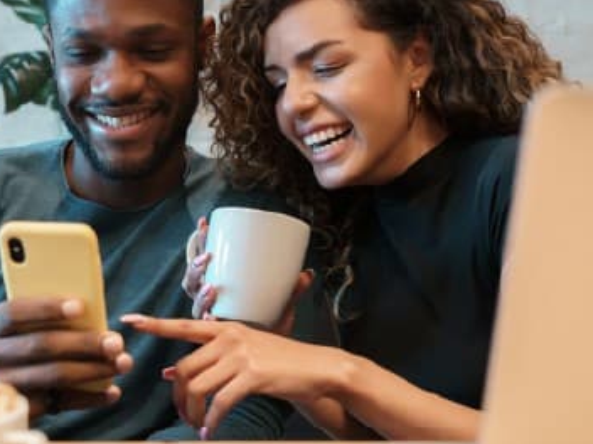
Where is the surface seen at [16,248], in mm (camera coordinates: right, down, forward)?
(-212, 20, 657)

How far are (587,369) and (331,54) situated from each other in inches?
31.7

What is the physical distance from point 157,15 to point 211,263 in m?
0.35

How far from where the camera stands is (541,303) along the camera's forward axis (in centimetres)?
36

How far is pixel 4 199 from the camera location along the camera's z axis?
111 cm

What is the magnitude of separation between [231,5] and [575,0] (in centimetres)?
152

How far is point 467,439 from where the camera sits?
2.77ft

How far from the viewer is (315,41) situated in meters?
1.12

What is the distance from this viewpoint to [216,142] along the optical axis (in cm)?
129

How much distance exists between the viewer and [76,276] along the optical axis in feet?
2.19

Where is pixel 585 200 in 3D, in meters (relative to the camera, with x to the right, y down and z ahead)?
(0.11, -0.01, 0.35)

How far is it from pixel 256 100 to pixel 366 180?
0.20 metres

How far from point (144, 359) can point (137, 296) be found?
8 centimetres

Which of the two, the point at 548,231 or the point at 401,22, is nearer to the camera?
the point at 548,231

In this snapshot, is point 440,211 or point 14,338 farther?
point 440,211

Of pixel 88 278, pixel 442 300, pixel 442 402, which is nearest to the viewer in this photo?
pixel 88 278

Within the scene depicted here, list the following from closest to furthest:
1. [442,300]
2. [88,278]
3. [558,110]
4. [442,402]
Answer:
1. [558,110]
2. [88,278]
3. [442,402]
4. [442,300]

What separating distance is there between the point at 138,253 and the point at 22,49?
1347mm

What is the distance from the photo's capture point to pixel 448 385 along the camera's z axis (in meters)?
1.09

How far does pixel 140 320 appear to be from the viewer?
2.39 ft

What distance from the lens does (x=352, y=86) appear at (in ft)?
3.69

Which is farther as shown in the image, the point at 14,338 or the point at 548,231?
the point at 14,338

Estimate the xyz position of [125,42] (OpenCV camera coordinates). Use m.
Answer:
(-0.21, -0.22, 1.09)
